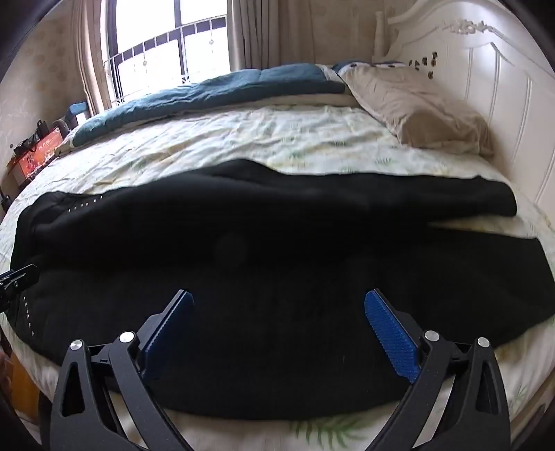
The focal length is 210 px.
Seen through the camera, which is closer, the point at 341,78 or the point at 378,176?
the point at 378,176

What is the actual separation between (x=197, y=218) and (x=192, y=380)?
12.9cm

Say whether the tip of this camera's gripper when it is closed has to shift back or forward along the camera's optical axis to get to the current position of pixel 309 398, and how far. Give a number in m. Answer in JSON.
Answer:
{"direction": "back", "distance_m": 0.032}

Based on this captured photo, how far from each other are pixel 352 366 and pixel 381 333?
0.042 metres

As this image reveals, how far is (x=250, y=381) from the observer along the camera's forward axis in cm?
10.6

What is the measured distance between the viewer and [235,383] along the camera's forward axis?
0.342 ft

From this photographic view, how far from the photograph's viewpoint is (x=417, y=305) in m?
0.133

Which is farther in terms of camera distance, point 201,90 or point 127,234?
point 201,90

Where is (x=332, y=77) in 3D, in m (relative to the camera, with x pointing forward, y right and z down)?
(0.604, 0.189, -0.560)

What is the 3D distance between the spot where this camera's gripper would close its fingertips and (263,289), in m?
0.028

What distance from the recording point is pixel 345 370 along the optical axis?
108 millimetres

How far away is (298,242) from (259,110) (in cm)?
56.4

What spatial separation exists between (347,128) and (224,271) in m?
0.440

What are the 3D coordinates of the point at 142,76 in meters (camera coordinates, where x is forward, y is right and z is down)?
(1.210, -1.245, -1.406)

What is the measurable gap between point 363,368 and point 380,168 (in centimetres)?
28.5

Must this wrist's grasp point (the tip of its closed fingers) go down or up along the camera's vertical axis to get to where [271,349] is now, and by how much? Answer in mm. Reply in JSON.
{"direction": "down", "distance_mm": 38}

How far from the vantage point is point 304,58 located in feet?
3.700

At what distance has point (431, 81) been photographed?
0.479 meters

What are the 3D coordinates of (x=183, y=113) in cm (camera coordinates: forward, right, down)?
(64.5, -36.1, -44.4)

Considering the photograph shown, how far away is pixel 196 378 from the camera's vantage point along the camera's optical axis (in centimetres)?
10.4

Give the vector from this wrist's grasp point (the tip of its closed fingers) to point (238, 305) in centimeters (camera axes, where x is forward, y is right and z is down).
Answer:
(1.5, -3.1, 1.5)

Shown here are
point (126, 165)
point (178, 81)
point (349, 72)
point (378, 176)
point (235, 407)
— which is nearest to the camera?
point (235, 407)

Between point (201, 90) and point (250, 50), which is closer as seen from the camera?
point (201, 90)

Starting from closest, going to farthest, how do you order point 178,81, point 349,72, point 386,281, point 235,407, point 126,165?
point 235,407
point 386,281
point 126,165
point 349,72
point 178,81

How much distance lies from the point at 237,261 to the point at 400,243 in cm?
14.8

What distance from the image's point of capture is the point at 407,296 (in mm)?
140

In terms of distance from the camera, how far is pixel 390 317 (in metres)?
0.081
